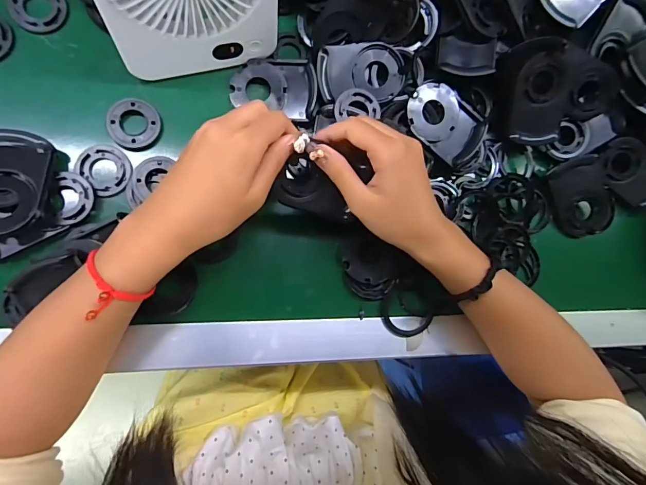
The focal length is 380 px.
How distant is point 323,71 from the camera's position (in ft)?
1.176

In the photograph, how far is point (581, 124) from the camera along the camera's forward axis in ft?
1.344

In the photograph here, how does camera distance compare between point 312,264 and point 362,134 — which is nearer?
point 362,134

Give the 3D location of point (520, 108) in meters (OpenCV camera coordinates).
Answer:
(0.198, -0.134, 0.384)

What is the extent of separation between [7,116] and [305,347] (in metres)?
0.323

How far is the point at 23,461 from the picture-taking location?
0.263 metres

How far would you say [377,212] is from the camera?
29.9 centimetres

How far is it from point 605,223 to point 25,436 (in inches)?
22.13

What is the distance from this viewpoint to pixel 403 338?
0.368 m

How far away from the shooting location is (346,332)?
1.183 ft

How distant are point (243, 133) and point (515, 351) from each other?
0.298 m

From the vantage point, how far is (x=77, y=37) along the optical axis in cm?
33.8

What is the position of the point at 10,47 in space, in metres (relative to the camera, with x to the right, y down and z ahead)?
(-0.266, -0.166, 0.325)

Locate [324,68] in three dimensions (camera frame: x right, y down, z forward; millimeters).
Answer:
(1, -163, 359)

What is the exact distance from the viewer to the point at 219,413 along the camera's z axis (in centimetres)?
45.1

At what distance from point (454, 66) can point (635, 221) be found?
283 millimetres

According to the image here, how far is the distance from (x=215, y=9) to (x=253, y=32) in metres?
0.041

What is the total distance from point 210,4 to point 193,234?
184 millimetres

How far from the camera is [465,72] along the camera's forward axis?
377mm

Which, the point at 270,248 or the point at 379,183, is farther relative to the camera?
the point at 270,248

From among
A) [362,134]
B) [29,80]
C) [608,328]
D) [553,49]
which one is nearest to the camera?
[362,134]

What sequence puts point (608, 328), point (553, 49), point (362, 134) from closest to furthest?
point (362, 134) → point (553, 49) → point (608, 328)
